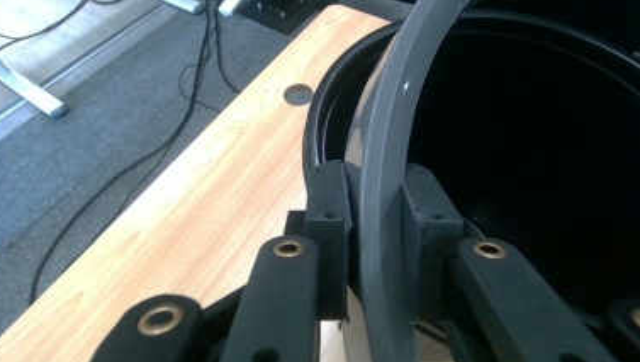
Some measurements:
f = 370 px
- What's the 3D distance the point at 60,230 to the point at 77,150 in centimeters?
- around 30.8 centimetres
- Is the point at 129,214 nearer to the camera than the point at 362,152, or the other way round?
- the point at 362,152
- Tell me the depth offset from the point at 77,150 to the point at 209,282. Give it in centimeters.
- around -87.7 centimetres
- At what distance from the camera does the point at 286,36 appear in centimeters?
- around 159.4 centimetres
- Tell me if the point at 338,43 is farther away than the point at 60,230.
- no
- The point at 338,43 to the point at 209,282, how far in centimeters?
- around 46.1 centimetres
